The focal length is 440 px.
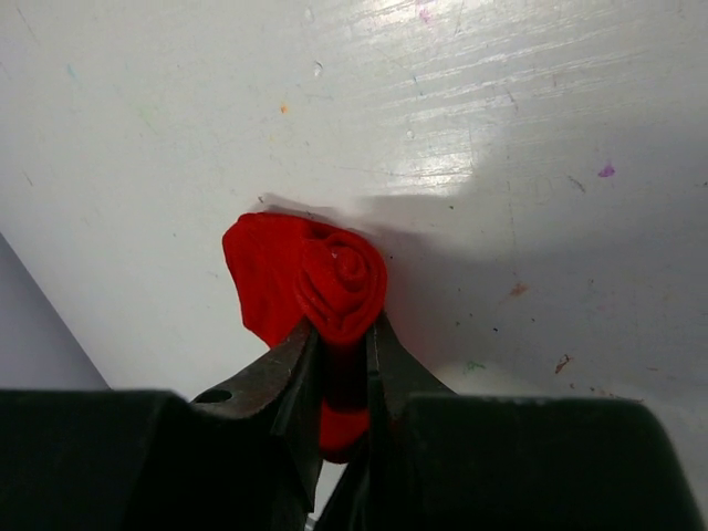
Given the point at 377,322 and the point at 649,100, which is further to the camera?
the point at 377,322

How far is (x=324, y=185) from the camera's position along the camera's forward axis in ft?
0.49

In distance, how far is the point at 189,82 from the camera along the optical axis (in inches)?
6.42

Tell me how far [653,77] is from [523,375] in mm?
92

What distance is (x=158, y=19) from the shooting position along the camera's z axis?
15.5 centimetres

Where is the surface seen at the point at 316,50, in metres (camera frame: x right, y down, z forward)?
(-0.013, -0.061, 0.123)

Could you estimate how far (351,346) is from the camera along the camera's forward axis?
12.9 cm

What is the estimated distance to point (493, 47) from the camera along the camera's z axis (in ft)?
0.31

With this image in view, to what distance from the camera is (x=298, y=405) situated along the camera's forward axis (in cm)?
7.8

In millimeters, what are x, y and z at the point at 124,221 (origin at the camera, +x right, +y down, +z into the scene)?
(-149, -26, 270)

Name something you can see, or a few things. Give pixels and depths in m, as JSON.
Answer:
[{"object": "red sock", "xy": [337, 278], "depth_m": 0.134}]

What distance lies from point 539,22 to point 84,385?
715 millimetres

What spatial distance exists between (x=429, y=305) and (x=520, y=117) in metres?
0.07

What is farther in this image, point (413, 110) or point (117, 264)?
point (117, 264)

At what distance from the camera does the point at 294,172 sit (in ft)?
0.51

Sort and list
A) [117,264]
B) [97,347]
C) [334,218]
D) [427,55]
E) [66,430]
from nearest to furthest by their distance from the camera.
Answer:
[66,430], [427,55], [334,218], [117,264], [97,347]

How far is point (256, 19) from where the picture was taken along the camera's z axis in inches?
5.11
